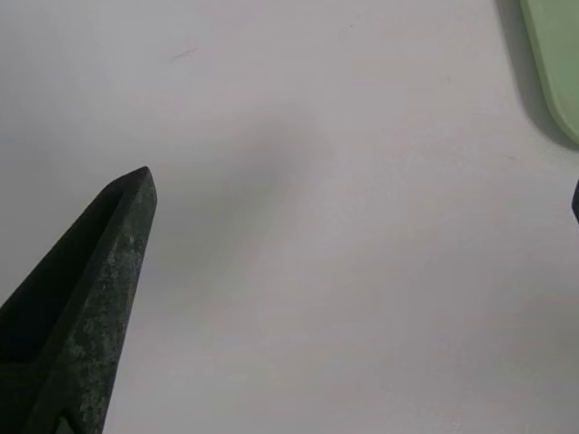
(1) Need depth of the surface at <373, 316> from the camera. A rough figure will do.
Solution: 25 cm
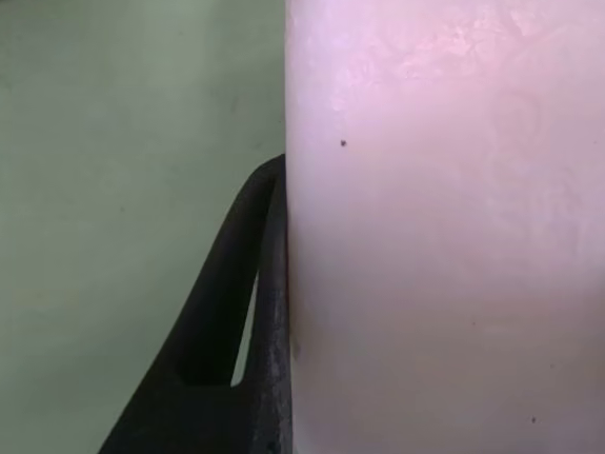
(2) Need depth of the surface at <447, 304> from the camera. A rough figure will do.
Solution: 11 cm
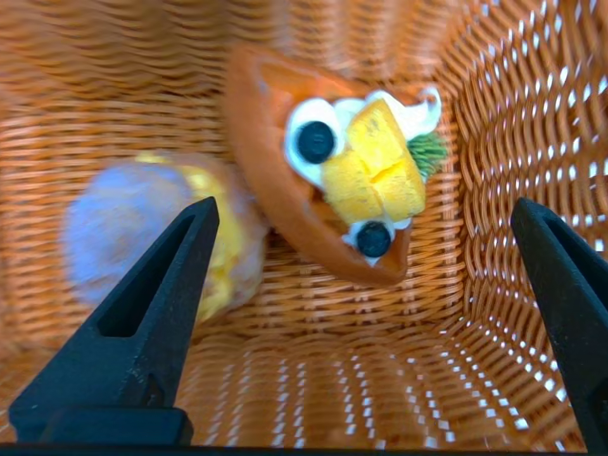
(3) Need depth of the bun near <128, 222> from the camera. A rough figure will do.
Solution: 14 cm
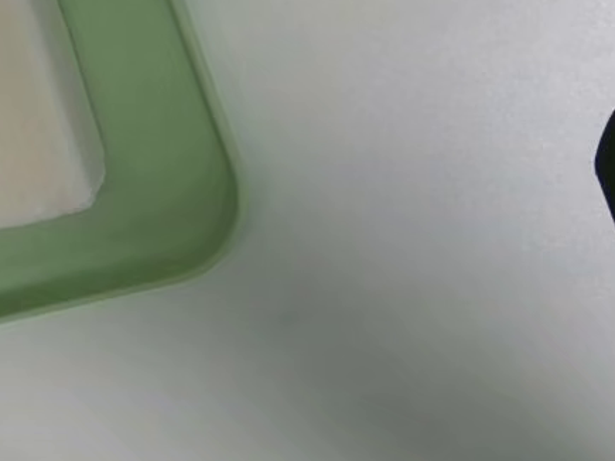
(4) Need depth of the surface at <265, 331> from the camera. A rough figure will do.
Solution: 33 cm
